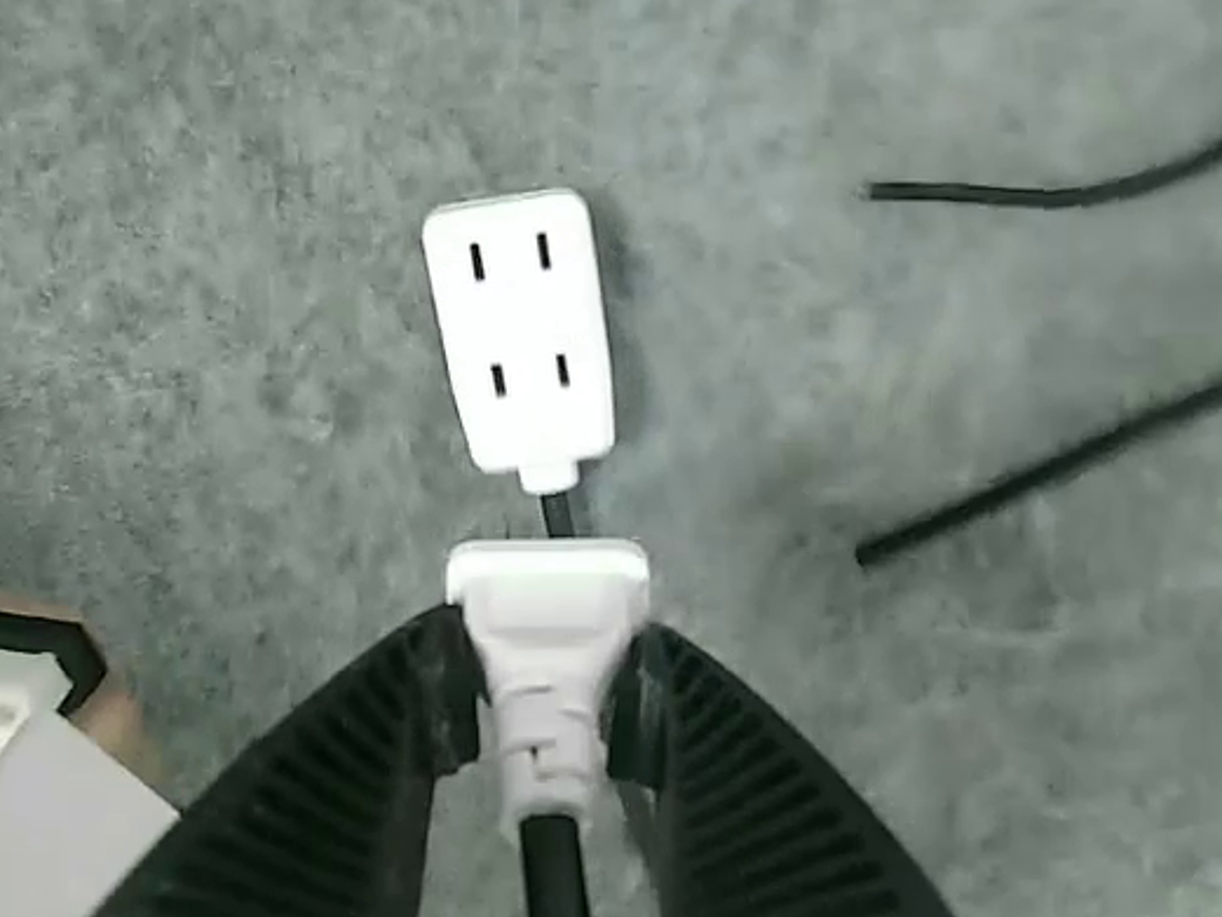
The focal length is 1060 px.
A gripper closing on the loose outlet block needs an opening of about 30 mm.
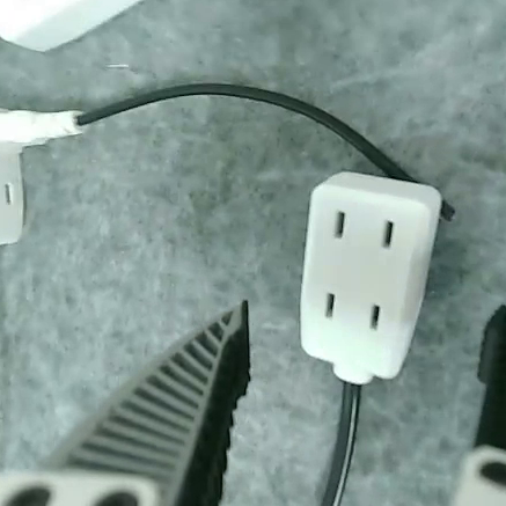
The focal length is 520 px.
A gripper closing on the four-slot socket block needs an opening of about 31 mm.
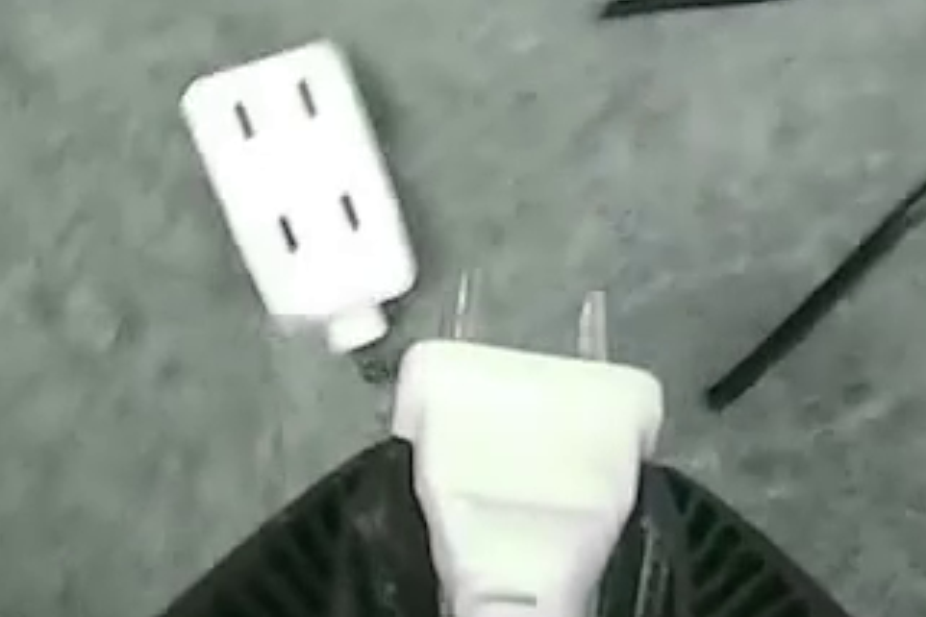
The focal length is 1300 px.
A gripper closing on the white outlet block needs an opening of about 31 mm.
